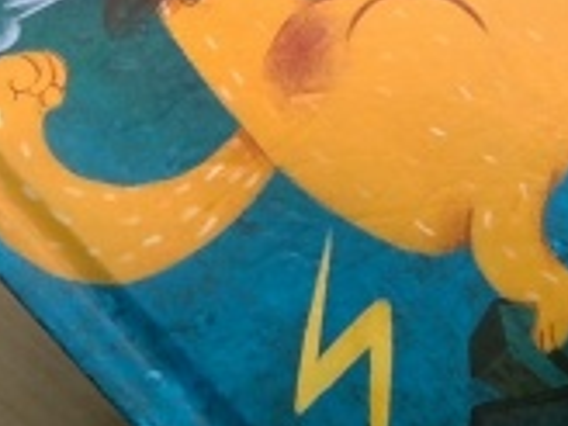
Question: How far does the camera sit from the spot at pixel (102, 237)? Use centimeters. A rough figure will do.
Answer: 10 centimeters

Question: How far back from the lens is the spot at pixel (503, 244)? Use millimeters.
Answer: 98 millimeters

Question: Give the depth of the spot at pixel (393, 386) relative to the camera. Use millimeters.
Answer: 94 millimeters

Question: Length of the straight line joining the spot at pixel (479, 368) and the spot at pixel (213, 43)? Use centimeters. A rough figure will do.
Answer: 6 centimeters

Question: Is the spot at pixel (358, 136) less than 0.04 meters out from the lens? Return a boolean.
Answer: false

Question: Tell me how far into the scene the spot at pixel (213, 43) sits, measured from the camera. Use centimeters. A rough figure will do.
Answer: 11 centimeters

